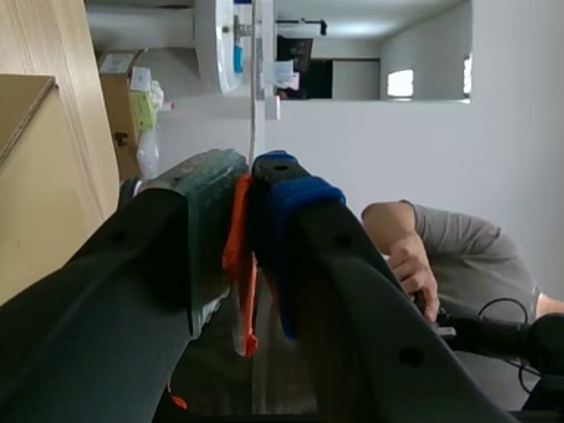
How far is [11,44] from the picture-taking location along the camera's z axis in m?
0.38

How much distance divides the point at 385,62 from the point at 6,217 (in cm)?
260.7

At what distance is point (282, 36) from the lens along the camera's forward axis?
2552 millimetres

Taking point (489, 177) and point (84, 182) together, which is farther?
point (489, 177)

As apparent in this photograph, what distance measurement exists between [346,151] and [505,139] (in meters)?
0.72

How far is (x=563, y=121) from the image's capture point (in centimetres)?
250.3

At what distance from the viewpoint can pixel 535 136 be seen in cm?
252.2

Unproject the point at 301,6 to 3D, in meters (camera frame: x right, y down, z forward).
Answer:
(0.083, -0.901, 2.465)

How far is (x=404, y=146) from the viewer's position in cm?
254.8

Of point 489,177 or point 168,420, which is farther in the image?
point 489,177

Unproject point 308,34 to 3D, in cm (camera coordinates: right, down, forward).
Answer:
(12.0, -80.3, 255.6)

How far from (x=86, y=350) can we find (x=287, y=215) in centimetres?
3.9

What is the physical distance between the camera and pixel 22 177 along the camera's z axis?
166 millimetres

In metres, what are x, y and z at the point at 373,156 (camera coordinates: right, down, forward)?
(0.408, -0.244, 2.560)

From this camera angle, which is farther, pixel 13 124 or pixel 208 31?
pixel 208 31

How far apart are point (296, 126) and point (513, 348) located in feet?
5.50

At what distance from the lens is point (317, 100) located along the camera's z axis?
2509 millimetres

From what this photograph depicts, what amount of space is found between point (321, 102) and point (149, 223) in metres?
2.47

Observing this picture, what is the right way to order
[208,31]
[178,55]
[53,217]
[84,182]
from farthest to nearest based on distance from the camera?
[178,55], [208,31], [84,182], [53,217]

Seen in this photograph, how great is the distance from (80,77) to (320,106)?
2.05 m

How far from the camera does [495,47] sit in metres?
2.44

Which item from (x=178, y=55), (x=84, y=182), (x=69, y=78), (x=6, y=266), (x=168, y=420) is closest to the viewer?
(x=6, y=266)

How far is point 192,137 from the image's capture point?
2383 mm
